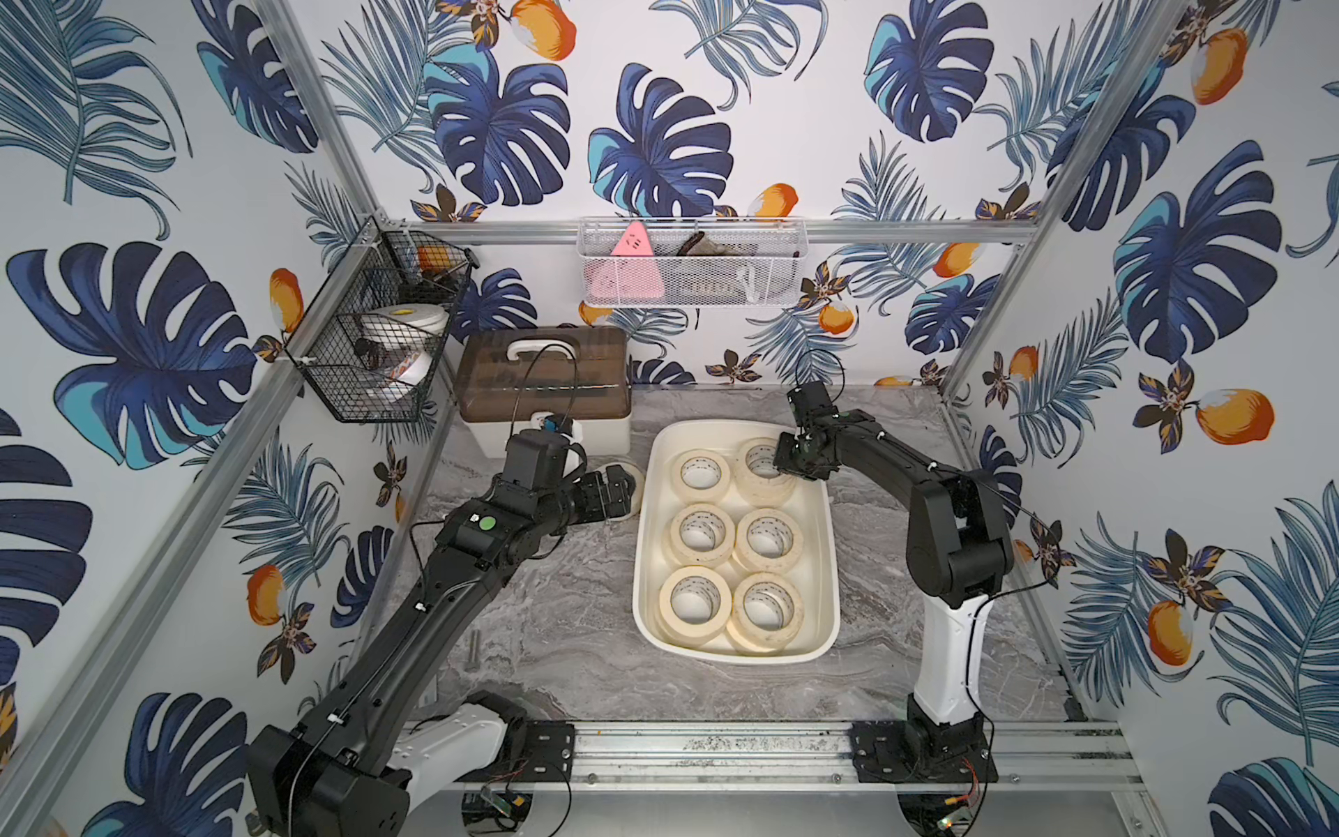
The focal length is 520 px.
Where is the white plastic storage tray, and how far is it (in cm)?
(732, 563), 93.2 cm
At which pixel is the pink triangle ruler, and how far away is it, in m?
(631, 273), 0.885 m
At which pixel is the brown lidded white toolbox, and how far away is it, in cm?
(587, 380), 93.4 cm
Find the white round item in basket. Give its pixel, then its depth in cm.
(400, 326), 80.6 cm
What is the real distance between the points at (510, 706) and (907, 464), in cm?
59.2
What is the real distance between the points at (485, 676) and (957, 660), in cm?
68.1
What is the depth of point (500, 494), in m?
0.56
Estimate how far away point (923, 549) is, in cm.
57.4
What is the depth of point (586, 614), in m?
0.90
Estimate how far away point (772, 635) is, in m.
0.80
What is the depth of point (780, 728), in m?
0.79
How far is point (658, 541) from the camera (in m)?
0.95
